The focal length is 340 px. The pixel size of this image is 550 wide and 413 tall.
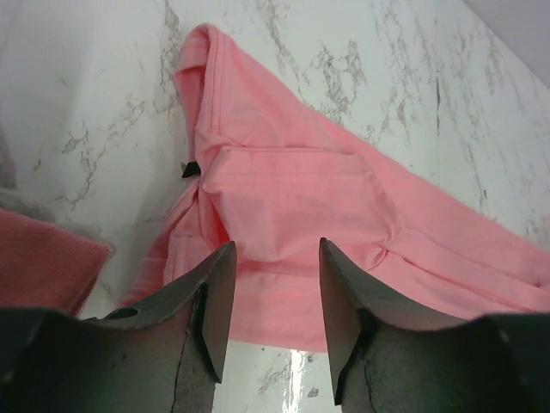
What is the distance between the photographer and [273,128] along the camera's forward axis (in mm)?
254

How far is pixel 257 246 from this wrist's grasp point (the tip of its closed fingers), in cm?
7.4

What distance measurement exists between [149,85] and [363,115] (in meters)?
0.21

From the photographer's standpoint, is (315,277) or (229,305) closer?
(229,305)

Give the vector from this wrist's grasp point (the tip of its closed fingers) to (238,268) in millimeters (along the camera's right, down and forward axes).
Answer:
(-25, 20, 70)

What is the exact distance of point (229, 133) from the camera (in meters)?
0.22

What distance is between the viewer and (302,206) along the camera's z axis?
262 mm

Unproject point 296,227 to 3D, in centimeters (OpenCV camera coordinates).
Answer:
(1.2, 1.5, 25.2)

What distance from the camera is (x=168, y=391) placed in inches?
2.60

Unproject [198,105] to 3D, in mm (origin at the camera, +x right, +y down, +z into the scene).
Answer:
(-57, -72, 235)

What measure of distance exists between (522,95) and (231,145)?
2.064ft

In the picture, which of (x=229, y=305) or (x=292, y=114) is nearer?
(x=229, y=305)

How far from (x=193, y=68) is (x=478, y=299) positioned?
0.40 m

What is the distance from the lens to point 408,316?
70mm

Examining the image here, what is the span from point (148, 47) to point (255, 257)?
164 mm

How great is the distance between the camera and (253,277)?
227 mm

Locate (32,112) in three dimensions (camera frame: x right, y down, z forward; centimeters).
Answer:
(-14.1, -5.4, 18.9)

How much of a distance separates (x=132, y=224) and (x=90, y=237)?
0.02m

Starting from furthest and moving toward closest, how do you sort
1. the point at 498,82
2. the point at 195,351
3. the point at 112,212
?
the point at 498,82 → the point at 112,212 → the point at 195,351

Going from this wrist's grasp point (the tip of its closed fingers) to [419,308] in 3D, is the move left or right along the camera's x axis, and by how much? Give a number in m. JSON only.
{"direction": "right", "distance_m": 0.034}

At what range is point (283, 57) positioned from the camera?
0.990 feet

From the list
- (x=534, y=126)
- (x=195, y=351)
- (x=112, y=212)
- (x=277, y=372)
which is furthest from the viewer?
(x=534, y=126)

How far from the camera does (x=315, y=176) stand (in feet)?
0.90

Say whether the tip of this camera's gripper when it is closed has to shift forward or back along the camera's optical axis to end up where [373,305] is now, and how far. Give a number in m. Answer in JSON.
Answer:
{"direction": "back", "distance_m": 0.070}

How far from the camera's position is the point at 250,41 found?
284mm

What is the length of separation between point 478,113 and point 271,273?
439 millimetres

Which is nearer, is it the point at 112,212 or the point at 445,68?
the point at 112,212
